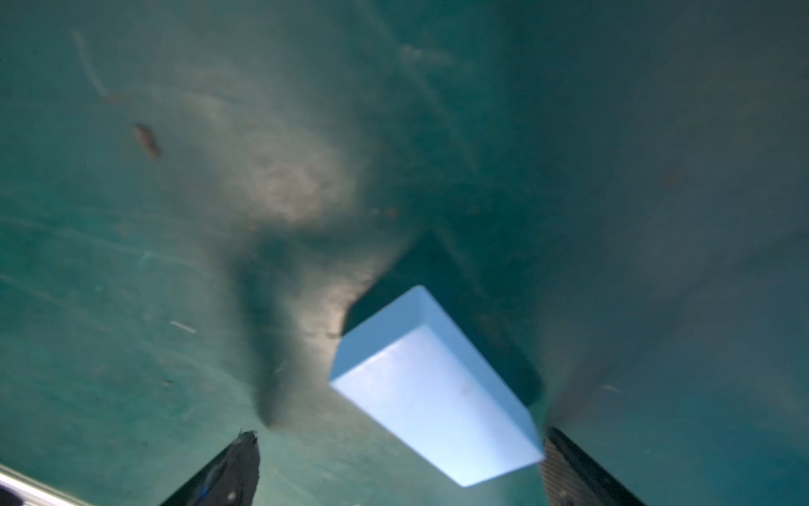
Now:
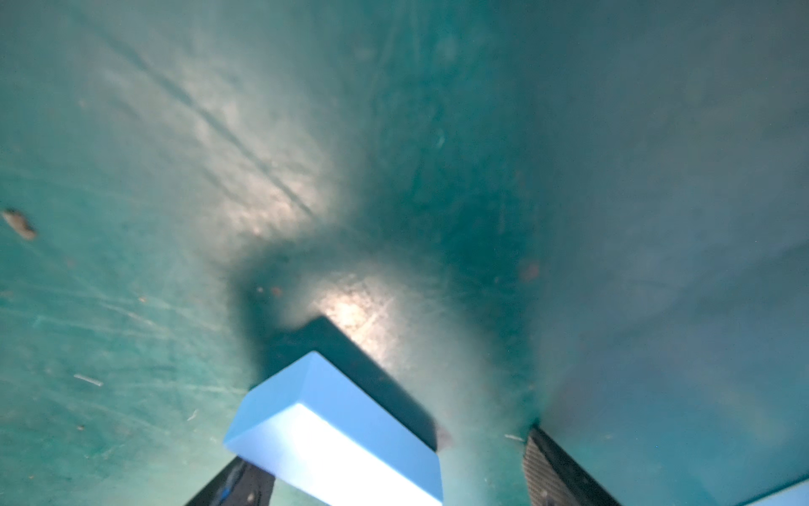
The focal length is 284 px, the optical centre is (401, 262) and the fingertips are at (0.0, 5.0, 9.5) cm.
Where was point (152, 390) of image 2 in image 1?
[244, 337]
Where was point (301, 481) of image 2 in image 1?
[399, 427]
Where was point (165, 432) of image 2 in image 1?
[249, 388]
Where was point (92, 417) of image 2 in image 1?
[180, 371]
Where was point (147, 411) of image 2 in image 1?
[235, 363]
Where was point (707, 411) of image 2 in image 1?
out of view
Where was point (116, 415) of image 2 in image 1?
[203, 369]
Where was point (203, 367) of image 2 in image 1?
[296, 311]
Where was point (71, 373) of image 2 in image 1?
[168, 320]
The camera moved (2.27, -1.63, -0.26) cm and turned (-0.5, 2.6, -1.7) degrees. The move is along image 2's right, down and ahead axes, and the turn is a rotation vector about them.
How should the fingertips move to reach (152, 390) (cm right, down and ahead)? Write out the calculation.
Match in image 1: (244, 337)
Lens distortion: small
With the camera's turn undone = (244, 337) rotated by (0.5, -2.6, 1.7) degrees = (225, 331)
Shift in x = 225 − 152 = 73 px
Pixels from centre = 225 − 401 = -176 px
Depth = (focal length × move right − pixels from centre × move ahead) ÷ shift = (284 × 2.27 − (-176) × (-0.26)) ÷ 73 = (644.68 − 45.76) ÷ 73 = 598.92 ÷ 73 = 8.2 cm
Right of the camera ≈ -7.2 cm
Down from the camera ≈ 3.5 cm
From the fingertips = (right, down, depth) − fingertips = (-7.2, 3.5, 8.2) − (0.0, 5.0, 9.5) = (-7.2, -1.5, -1.3) cm
Is that point where the fingertips would close? no
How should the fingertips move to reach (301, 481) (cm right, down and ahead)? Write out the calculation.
Match in image 1: (399, 427)
Lens distortion: small
With the camera's turn undone = (399, 427) rotated by (0.5, -2.6, 1.7) degrees = (381, 424)
Shift in x = 381 − 301 = 80 px
Pixels from centre = 381 − 401 = -20 px
Depth = (focal length × move right − pixels from centre × move ahead) ÷ shift = (284 × 2.27 − (-20) × (-0.26)) ÷ 80 = (644.68 − 5.2) ÷ 80 = 639.48 ÷ 80 = 8.0 cm
Right of the camera ≈ -2.8 cm
Down from the camera ≈ 5.8 cm
From the fingertips = (right, down, depth) − fingertips = (-2.8, 5.8, 8.0) − (0.0, 5.0, 9.5) = (-2.8, 0.8, -1.5) cm
Is that point where the fingertips would close? maybe
